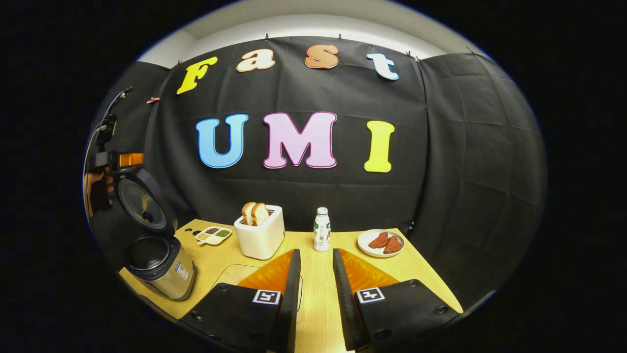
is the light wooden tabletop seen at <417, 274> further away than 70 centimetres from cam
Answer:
no
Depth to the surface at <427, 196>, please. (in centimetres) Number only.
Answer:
79.2
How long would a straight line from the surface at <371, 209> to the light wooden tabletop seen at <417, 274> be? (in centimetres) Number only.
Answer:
52.1
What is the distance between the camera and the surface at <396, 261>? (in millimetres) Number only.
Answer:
441
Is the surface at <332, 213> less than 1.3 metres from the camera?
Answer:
yes
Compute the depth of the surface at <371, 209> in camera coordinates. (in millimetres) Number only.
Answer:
832
